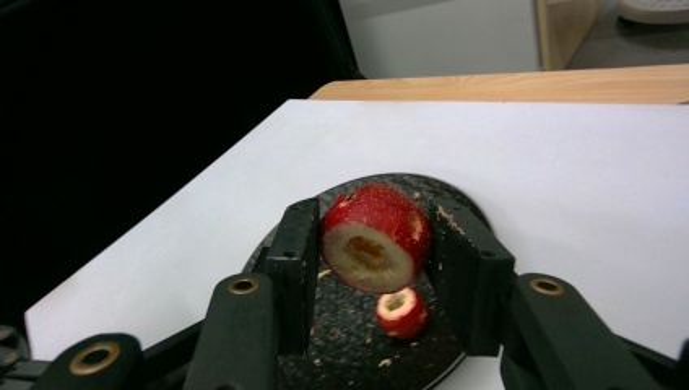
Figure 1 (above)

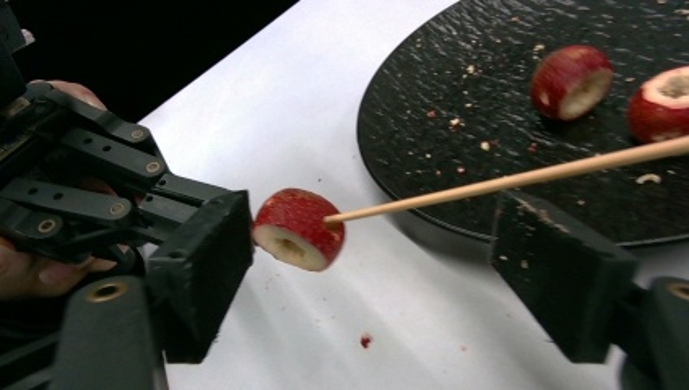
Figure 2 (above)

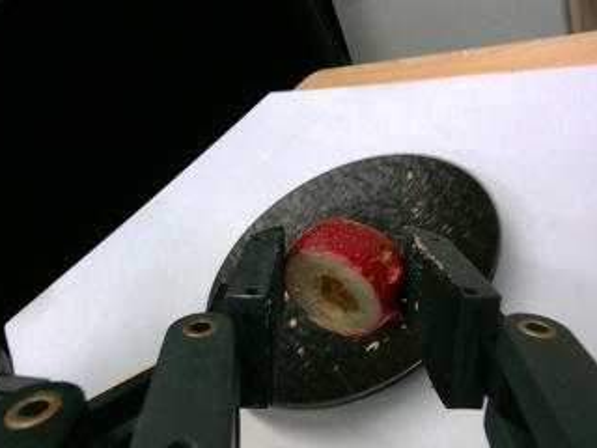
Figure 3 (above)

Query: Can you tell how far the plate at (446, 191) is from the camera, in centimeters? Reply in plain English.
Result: Along the camera's viewing axis, the plate at (446, 191) is 26.7 centimeters out.
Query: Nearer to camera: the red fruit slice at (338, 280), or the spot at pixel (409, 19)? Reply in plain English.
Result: In the comparison between the red fruit slice at (338, 280) and the spot at pixel (409, 19), the closer to the camera is the red fruit slice at (338, 280).
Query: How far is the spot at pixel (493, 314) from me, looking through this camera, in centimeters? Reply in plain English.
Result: From the lens, the spot at pixel (493, 314) is about 6.8 centimeters away.
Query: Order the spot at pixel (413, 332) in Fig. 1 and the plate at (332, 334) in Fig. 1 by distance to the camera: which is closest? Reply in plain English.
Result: Looking at the spot at pixel (413, 332) in Fig. 1 and the plate at (332, 334) in Fig. 1, the camera sits closer to the spot at pixel (413, 332) in Fig. 1.
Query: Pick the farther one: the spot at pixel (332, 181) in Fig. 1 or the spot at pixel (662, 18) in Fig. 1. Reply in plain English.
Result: Of the spot at pixel (332, 181) in Fig. 1 and the spot at pixel (662, 18) in Fig. 1, the more distant from the viewpoint is the spot at pixel (662, 18) in Fig. 1.
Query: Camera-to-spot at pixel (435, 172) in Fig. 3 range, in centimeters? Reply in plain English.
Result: Measured from the camera, the spot at pixel (435, 172) in Fig. 3 is 28.4 centimeters away.
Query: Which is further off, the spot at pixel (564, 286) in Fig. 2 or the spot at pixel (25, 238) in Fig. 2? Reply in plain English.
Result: From the camera's viewpoint, the farther of the spot at pixel (564, 286) in Fig. 2 and the spot at pixel (25, 238) in Fig. 2 is the spot at pixel (25, 238) in Fig. 2.
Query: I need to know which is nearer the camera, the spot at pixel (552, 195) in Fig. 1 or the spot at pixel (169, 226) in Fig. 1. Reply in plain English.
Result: Measured from the camera, the closer of the spot at pixel (552, 195) in Fig. 1 and the spot at pixel (169, 226) in Fig. 1 is the spot at pixel (552, 195) in Fig. 1.
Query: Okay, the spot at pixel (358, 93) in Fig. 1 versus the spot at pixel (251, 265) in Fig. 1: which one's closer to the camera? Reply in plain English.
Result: Checking the spot at pixel (358, 93) in Fig. 1 against the spot at pixel (251, 265) in Fig. 1, the one with less depth is the spot at pixel (251, 265) in Fig. 1.
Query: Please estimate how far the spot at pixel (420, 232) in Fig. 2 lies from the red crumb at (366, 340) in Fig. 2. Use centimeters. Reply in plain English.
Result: The distance from the spot at pixel (420, 232) in Fig. 2 to the red crumb at (366, 340) in Fig. 2 is 5.6 centimeters.
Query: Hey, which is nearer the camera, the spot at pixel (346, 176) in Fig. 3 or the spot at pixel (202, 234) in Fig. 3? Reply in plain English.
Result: Looking at the spot at pixel (346, 176) in Fig. 3 and the spot at pixel (202, 234) in Fig. 3, the camera sits closer to the spot at pixel (346, 176) in Fig. 3.
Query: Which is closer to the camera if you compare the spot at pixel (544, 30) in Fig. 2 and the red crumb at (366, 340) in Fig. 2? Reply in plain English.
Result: Looking at the spot at pixel (544, 30) in Fig. 2 and the red crumb at (366, 340) in Fig. 2, the camera sits closer to the red crumb at (366, 340) in Fig. 2.
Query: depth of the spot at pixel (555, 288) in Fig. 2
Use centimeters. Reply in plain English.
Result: Relative to the camera, the spot at pixel (555, 288) in Fig. 2 sits at a depth of 7.4 centimeters.
